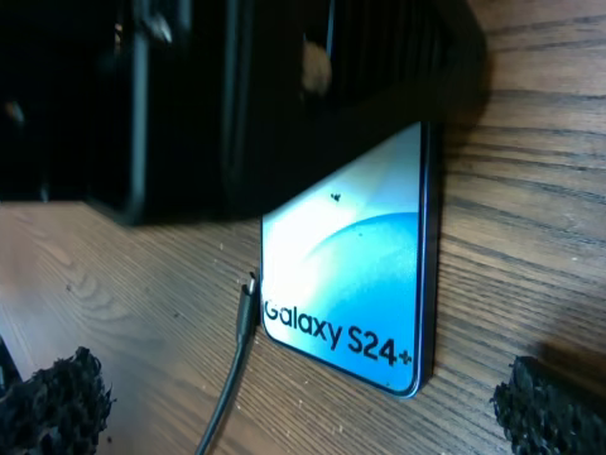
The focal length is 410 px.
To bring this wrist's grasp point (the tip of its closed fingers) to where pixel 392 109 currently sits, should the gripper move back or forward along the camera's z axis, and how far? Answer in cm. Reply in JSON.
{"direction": "back", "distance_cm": 2.0}

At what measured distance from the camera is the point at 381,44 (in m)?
0.071

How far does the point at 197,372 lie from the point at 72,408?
0.515 feet

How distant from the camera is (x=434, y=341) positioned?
126 mm

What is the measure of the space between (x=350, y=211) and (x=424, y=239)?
0.027 metres

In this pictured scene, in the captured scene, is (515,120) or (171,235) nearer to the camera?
(515,120)

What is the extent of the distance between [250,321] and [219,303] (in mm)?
30

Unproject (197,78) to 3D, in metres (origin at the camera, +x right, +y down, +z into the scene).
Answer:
(-0.011, -0.016, 0.044)

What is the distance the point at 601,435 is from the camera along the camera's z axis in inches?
2.57

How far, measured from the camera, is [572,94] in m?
0.095

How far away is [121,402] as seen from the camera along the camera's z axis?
1.051 ft

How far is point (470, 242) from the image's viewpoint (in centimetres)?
11.5

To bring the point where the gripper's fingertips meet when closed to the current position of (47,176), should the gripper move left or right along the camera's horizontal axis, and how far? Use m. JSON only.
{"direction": "left", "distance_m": 0.033}

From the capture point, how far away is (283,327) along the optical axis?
0.162 metres

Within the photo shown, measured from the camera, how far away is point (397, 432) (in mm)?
138

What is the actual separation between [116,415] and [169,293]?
156mm

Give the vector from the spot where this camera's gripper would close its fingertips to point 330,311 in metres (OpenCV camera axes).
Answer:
(0.008, -0.005, 0.048)

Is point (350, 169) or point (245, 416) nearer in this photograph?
point (350, 169)

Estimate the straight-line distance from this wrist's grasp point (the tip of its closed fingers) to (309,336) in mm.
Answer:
57

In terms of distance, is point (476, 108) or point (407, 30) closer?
point (407, 30)

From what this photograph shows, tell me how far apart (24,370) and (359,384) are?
2.101 ft

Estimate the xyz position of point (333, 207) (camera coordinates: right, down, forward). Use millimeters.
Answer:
(11, -7, 138)

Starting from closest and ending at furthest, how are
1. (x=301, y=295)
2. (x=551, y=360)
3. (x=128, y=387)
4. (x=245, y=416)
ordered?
(x=551, y=360), (x=301, y=295), (x=245, y=416), (x=128, y=387)

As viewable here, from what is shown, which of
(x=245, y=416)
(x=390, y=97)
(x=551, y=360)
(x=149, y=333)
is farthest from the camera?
(x=149, y=333)

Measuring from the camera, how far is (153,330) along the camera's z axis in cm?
26.8

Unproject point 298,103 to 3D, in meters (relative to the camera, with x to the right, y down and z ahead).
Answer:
(-0.001, -0.017, 0.055)

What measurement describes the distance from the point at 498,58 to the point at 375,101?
0.056 metres
